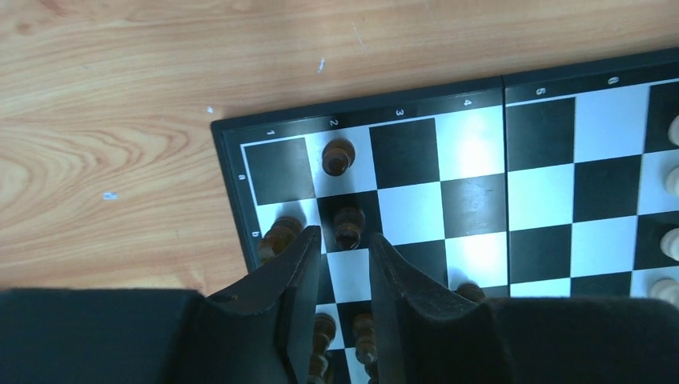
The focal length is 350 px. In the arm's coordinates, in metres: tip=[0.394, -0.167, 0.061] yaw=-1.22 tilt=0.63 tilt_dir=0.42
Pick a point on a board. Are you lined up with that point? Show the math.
Board: at (503, 179)
Where the gripper would land if it went straight down: (346, 223)
Offset right in the image: about 0.077 m
Offset up in the image: about 0.022 m
Image right, in the arm's axes = (cos(yaw), sin(yaw)) = (cos(-1.22), sin(-1.22)) = (0.344, -0.939)
Image up, in the arm's axes = (-sin(yaw), cos(yaw)) = (0.939, 0.344)
Move = offset right * image right + offset up * image up = 0.077 * (0.344, -0.939) + 0.022 * (0.939, 0.344) = (0.047, -0.065) m
New position = tip + move = (0.394, -0.167) + (0.047, -0.065) = (0.441, -0.232) m
Length of the move = sqrt(0.047^2 + (-0.065)^2) = 0.080 m
Lined up (within 0.02 m)? 0.080 >= 0.02, so no
